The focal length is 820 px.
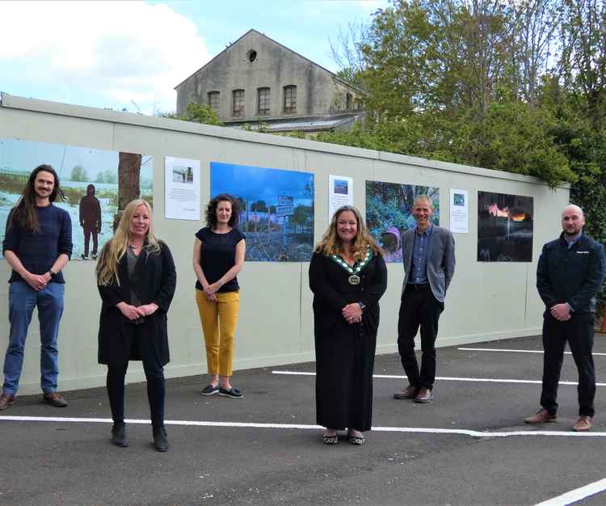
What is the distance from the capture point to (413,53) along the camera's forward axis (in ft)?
105

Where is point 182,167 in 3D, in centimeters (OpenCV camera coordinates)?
(-134, -94, 906)

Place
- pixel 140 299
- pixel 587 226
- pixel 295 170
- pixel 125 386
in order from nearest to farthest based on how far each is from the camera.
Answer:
pixel 140 299, pixel 125 386, pixel 295 170, pixel 587 226

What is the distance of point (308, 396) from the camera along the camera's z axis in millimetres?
8188

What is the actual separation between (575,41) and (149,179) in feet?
54.1

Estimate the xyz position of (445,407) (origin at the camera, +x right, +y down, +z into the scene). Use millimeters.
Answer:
(1355, 1470, 7773)

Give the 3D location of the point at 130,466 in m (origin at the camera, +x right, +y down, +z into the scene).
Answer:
(-1.13, 1.40, 5.38)

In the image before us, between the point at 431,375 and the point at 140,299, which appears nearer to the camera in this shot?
the point at 140,299

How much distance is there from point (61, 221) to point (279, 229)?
3.40 m

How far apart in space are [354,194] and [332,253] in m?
4.98

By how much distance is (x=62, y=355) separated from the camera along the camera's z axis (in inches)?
318

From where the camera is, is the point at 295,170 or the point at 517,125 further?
the point at 517,125

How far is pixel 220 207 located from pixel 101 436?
8.72ft

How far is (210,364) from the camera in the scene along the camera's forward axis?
26.6 ft

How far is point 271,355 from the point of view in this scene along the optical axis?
10.2 meters

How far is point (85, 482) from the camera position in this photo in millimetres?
4996

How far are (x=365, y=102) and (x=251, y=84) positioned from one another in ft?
57.0

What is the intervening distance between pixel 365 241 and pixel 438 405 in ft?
7.60

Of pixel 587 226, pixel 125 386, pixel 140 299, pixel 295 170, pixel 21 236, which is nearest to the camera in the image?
pixel 140 299

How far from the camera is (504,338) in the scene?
14.1 metres

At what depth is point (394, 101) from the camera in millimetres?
31516

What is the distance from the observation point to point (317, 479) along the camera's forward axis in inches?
205
